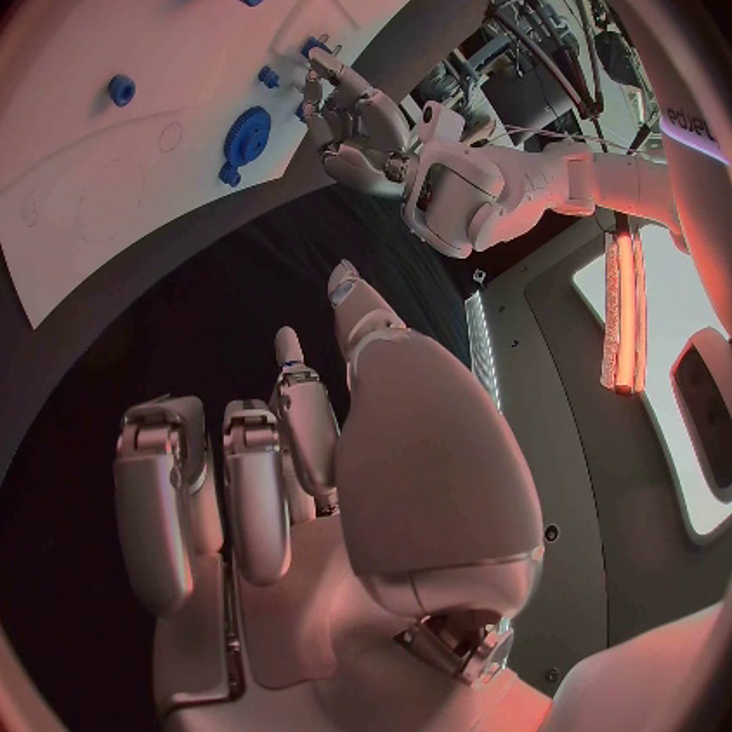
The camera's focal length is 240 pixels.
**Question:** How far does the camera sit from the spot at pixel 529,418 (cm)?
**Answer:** The depth is 127.6cm.

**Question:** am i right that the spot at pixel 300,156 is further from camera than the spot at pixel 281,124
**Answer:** Yes.

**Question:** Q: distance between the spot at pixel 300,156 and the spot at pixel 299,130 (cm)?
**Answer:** Approximately 10.2cm.

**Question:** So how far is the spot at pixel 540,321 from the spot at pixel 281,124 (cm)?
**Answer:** About 198.4cm apart.

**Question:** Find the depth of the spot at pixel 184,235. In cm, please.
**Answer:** It's about 24.3cm away.

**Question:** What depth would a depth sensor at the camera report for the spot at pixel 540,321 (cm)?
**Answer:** Maybe 155.6cm.

